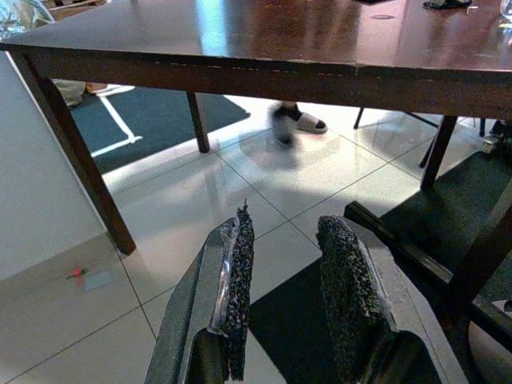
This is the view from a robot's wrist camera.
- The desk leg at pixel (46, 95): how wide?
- 2.0 inches
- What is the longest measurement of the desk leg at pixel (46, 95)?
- 24.0 inches
